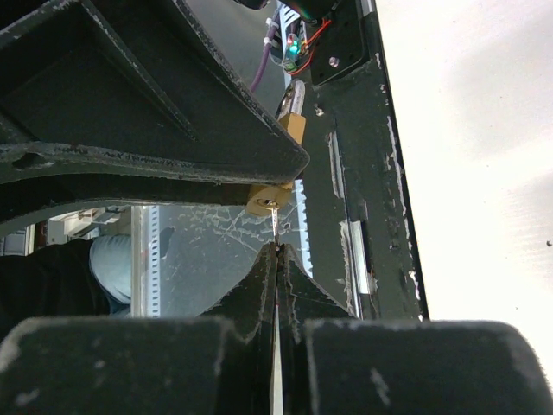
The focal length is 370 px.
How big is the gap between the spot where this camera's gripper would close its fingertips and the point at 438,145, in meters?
0.22

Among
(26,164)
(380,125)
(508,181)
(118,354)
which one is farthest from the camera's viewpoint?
(380,125)

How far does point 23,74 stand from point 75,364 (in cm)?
9.8

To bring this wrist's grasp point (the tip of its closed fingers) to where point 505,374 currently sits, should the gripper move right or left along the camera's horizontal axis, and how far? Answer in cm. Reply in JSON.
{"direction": "right", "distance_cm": 1.9}

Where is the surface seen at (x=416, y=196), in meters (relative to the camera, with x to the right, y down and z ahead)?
(0.122, -0.009, 0.324)

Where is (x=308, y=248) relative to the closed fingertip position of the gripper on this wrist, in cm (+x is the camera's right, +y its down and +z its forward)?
(3.4, 2.7, 25.6)

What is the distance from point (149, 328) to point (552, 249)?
29.2cm

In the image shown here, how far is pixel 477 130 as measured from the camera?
11.49 inches

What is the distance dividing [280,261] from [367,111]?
0.28 meters

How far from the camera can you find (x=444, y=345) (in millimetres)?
32

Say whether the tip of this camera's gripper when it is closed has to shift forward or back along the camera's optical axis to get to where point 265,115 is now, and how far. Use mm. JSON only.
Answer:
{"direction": "back", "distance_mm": 25}

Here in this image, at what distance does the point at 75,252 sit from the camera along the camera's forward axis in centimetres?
93.2

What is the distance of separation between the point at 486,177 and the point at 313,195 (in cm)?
17.3

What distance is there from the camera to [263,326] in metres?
0.07

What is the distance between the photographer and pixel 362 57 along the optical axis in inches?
14.60

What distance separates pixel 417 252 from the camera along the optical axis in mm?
318

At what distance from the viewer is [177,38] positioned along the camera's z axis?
4.64 inches

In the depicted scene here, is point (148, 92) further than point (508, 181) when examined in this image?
No

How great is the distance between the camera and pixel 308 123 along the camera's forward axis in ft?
1.38

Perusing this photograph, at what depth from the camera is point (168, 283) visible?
0.62 metres

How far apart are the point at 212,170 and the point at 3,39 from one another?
2.38 inches

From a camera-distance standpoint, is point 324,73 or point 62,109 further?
point 324,73

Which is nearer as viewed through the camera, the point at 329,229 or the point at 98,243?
the point at 329,229

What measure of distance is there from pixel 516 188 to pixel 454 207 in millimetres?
46

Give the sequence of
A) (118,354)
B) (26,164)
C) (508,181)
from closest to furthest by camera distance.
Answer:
1. (118,354)
2. (26,164)
3. (508,181)

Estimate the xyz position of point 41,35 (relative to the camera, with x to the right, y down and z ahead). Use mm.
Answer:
(-60, -44, 96)

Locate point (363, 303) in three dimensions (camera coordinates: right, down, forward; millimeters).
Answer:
(82, 90, 349)
